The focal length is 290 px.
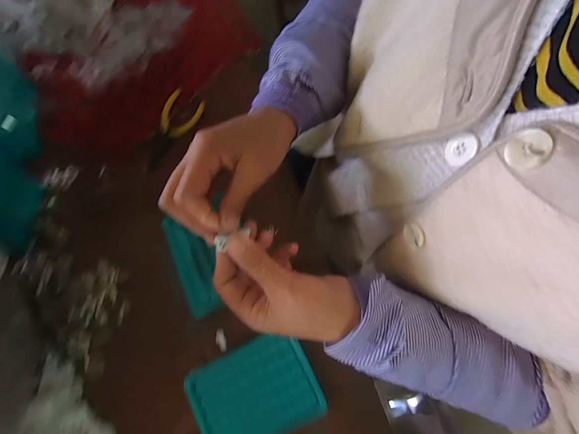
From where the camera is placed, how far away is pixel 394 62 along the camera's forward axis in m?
0.240

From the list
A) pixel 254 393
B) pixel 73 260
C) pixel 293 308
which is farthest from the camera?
pixel 73 260

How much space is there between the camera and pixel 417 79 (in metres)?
0.219

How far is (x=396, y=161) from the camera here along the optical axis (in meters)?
0.259

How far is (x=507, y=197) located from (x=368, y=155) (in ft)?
0.427

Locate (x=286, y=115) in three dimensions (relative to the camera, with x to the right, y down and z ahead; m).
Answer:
(-0.003, -0.093, 0.265)

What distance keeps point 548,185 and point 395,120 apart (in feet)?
0.389

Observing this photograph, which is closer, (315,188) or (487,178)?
(487,178)

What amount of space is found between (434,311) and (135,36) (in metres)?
0.550

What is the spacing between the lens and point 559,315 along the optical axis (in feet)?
0.566

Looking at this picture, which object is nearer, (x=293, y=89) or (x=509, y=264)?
(x=509, y=264)

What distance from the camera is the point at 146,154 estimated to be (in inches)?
16.13

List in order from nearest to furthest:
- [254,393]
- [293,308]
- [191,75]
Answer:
[293,308] → [254,393] → [191,75]

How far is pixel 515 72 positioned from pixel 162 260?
1.298 ft

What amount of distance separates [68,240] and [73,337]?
11.9 centimetres

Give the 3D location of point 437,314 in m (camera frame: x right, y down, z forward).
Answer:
(0.128, 0.084, 0.250)

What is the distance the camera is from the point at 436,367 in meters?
0.238

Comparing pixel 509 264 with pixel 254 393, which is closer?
pixel 509 264

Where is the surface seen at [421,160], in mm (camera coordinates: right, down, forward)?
(109, -47, 240)

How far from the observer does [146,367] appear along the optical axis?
343 millimetres

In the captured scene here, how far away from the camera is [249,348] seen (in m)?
0.327

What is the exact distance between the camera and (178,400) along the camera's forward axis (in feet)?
1.095

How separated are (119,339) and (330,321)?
273 millimetres
